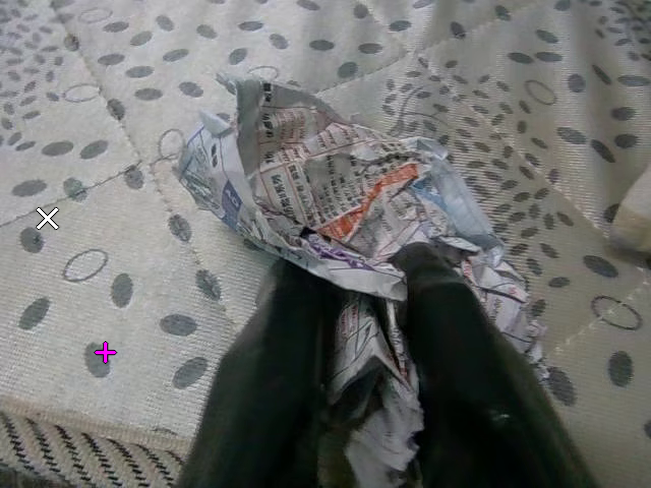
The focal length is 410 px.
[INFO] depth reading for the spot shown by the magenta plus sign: 9.0 cm.
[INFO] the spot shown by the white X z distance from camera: 10.5 cm.
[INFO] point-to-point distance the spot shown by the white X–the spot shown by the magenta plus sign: 4.1 cm.
